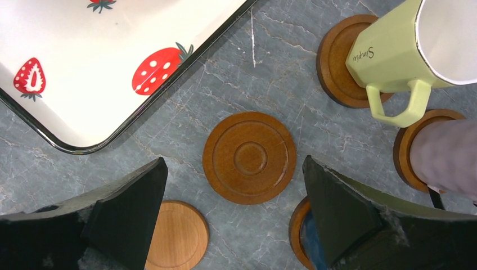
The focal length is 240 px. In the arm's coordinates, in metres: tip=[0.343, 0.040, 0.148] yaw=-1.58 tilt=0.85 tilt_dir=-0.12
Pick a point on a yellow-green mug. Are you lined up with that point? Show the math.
Yellow-green mug: pixel (413, 53)
Where the gripper would land if lowered vertically: (222, 145)
Gap right in the image ≈ 0.135 m
Gap up in the image ≈ 0.076 m
Image right, in the arm's axes = (cos(yaw), sin(yaw)) = (cos(-1.58), sin(-1.58)) = (-0.009, -1.000)
Image up, in the arm's axes = (-sin(yaw), cos(yaw)) = (1.000, -0.009)
Move = gap right × image right + gap up × image up = 0.135 × (-0.009, -1.000) + 0.076 × (1.000, -0.009) = (0.075, -0.136) m
Target = tip + move = (0.343, 0.040) + (0.075, -0.136) = (0.418, -0.096) m
Length of the move = √(0.075² + (-0.136)²) = 0.155 m
Lined up (within 0.02 m)? 0.155 ≥ 0.02, so no
